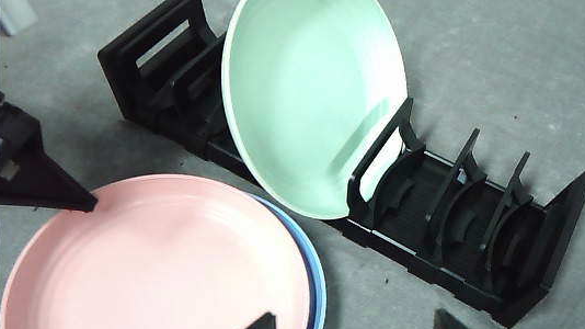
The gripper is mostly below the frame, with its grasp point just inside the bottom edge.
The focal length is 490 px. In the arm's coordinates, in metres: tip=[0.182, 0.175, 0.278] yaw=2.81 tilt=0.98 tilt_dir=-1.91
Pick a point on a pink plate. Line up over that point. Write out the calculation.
Pink plate: pixel (147, 288)
Going straight down, the gripper lands: below the image
Error right in the image ≈ -0.155 m
Error up in the image ≈ 0.122 m
Image right, in the arm's axes = (cos(yaw), sin(yaw)) = (cos(2.81), sin(2.81)) = (-0.946, 0.326)
Image up, in the arm's axes = (-sin(yaw), cos(yaw)) = (-0.326, -0.946)
Move = error right × image right + error up × image up = -0.155 × (-0.946, 0.326) + 0.122 × (-0.326, -0.946) = (0.107, -0.166) m
New position = tip + move = (0.182, 0.175) + (0.107, -0.166) = (0.289, 0.009) m
Length of the move = √(0.107² + (-0.166)²) = 0.197 m
Already lined up (within 0.02 m)? 0.197 ≥ 0.02, so no
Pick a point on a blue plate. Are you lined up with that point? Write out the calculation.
Blue plate: pixel (312, 309)
Going straight down, the gripper lands: below the image
Error right in the image ≈ -0.027 m
Error up in the image ≈ 0.107 m
Image right, in the arm's axes = (cos(yaw), sin(yaw)) = (cos(2.81), sin(2.81)) = (-0.946, 0.326)
Image up, in the arm's axes = (-sin(yaw), cos(yaw)) = (-0.326, -0.946)
Move = error right × image right + error up × image up = -0.027 × (-0.946, 0.326) + 0.107 × (-0.326, -0.946) = (-0.009, -0.110) m
New position = tip + move = (0.182, 0.175) + (-0.009, -0.110) = (0.173, 0.065) m
Length of the move = √((-0.009)² + (-0.110)²) = 0.110 m
Lined up (within 0.02 m)? 0.110 ≥ 0.02, so no
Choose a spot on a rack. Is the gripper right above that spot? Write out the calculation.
Rack: pixel (467, 233)
Going straight down, the gripper lands: below the image
Error right in the image ≈ 0.103 m
Error up in the image ≈ 0.186 m
Image right, in the arm's axes = (cos(yaw), sin(yaw)) = (cos(2.81), sin(2.81)) = (-0.946, 0.326)
Image up, in the arm's axes = (-sin(yaw), cos(yaw)) = (-0.326, -0.946)
Move = error right × image right + error up × image up = 0.103 × (-0.946, 0.326) + 0.186 × (-0.326, -0.946) = (-0.158, -0.142) m
New position = tip + move = (0.182, 0.175) + (-0.158, -0.142) = (0.024, 0.033) m
Length of the move = √((-0.158)² + (-0.142)²) = 0.212 m
Lined up (within 0.02 m)? 0.212 ≥ 0.02, so no
